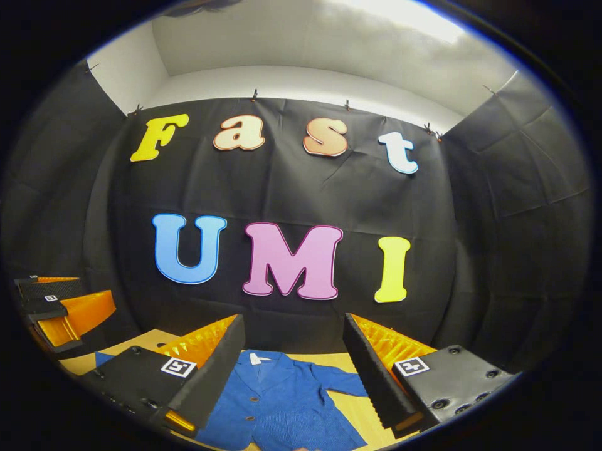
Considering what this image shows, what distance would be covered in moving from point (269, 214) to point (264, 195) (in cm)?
9.8

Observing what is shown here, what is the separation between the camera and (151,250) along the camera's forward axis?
65.6 centimetres

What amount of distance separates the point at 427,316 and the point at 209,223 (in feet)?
3.623

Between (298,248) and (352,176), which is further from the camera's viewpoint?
(352,176)

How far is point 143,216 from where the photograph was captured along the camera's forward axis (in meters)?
0.655

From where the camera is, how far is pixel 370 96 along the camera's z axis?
1157mm

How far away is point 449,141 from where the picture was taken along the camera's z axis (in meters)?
0.977

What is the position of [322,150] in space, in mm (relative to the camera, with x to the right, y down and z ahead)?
(106, -411, 897)

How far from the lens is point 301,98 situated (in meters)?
1.064

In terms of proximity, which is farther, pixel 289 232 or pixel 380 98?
pixel 380 98

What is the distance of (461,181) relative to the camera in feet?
2.882

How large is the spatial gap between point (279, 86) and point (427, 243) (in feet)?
4.698

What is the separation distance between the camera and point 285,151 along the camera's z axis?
86.3 cm

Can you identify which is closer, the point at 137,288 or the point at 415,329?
the point at 137,288

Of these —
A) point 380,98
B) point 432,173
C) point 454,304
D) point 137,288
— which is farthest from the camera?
point 380,98

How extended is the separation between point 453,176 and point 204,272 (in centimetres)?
146.1

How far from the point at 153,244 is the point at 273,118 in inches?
35.96

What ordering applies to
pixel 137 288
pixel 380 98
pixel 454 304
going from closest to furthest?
pixel 137 288
pixel 454 304
pixel 380 98

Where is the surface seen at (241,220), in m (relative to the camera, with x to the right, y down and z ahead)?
(-0.237, -0.022, 0.771)

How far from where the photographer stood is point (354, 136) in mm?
949

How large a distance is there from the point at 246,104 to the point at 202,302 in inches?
46.16

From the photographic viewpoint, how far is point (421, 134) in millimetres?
1037

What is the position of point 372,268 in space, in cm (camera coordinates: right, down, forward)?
(28.7, 19.3, 75.2)
